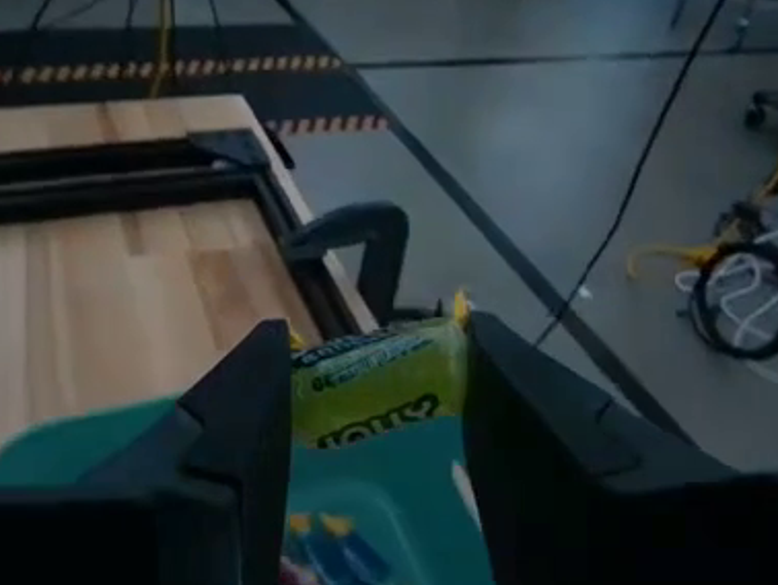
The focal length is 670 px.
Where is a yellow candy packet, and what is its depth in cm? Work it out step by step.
Pixel: (379, 380)
Edges: (368, 335), (401, 426)
Span in the image = sqrt((401 - 368)^2 + (426 - 335)^2) = 97 px
Physical span: about 1.4 cm
Distance = focal length * physical span / span in the image = 670 * 1.4 / 97 = 9.7 cm
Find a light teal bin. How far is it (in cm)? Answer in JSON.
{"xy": [379, 483], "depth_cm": 33.9}
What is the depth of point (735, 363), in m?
1.653
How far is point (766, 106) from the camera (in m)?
2.778
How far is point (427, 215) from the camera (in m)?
2.041
